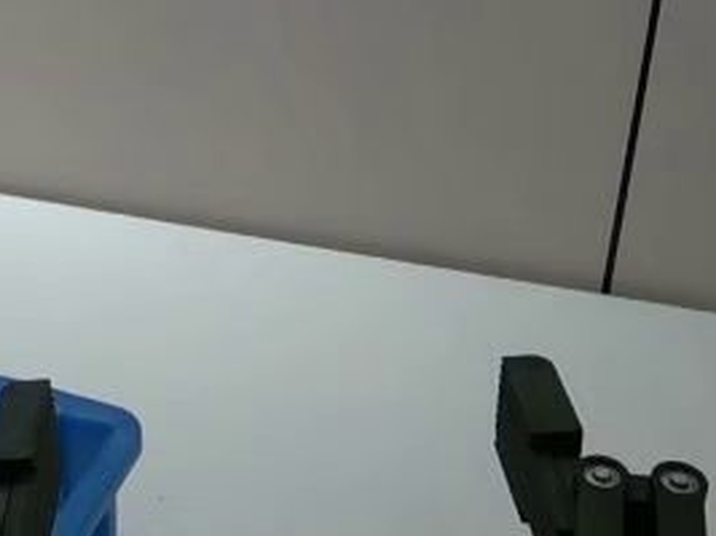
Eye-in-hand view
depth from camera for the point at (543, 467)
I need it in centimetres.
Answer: 15.7 cm, roughly.
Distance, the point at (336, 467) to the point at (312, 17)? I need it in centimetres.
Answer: Best guess: 23.5 cm.
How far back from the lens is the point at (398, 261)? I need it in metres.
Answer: Close to 0.599 m.
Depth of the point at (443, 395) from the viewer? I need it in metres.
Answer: About 0.502 m from the camera.
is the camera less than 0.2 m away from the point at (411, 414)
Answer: no
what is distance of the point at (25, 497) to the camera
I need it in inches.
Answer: The point at (25, 497) sits about 5.9 in away.
